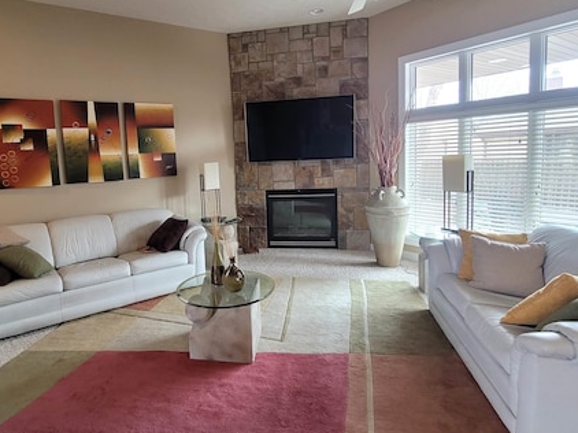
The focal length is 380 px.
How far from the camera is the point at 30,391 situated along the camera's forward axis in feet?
7.65

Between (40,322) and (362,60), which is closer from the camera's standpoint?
(40,322)

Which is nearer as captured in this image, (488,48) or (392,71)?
(488,48)

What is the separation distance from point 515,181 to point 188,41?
4194 mm

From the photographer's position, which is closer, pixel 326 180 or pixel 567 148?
pixel 567 148

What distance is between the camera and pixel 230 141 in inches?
216

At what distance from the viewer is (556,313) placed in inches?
84.8

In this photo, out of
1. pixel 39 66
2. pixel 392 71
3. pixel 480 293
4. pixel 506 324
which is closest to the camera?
pixel 506 324

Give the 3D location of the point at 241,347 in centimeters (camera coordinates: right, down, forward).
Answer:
(-36, 92, 274)

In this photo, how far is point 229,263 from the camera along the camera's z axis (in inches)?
115

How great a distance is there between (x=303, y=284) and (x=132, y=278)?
1.84 meters

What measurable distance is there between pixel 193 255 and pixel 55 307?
1.45 metres

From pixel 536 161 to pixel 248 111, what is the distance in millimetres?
3378

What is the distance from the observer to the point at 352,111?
5.26 metres

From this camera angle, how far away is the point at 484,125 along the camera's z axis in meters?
4.32

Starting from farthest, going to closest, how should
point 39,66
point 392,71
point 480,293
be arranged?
point 392,71 → point 39,66 → point 480,293

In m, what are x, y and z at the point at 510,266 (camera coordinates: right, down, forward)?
(1.51, 0.33, 2.93)

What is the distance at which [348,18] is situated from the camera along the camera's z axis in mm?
5019

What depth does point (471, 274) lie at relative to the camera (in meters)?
3.06

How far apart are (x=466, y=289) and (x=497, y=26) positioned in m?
2.70

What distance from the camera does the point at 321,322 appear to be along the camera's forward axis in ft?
11.2

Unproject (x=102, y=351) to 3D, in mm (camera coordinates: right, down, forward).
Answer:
(-1466, 1046, 2832)

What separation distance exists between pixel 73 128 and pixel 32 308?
2039 millimetres
